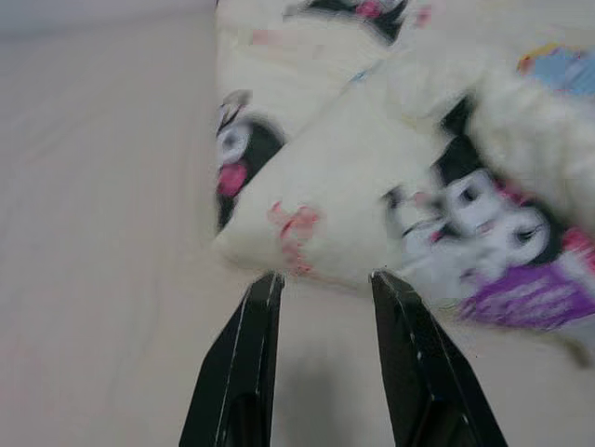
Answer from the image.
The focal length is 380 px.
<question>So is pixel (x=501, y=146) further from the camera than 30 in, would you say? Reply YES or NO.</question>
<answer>NO</answer>
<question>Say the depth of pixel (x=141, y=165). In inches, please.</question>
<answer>22.5 in from the camera.</answer>
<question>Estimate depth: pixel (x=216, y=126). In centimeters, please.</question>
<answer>Pixel (x=216, y=126) sits about 60.2 cm away.</answer>
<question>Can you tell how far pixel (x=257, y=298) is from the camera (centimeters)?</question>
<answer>Looks like 9.3 cm.</answer>
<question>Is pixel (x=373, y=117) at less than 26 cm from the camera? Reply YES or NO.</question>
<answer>NO</answer>
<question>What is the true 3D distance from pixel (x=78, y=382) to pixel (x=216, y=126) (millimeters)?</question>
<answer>They're about 391 mm apart.</answer>
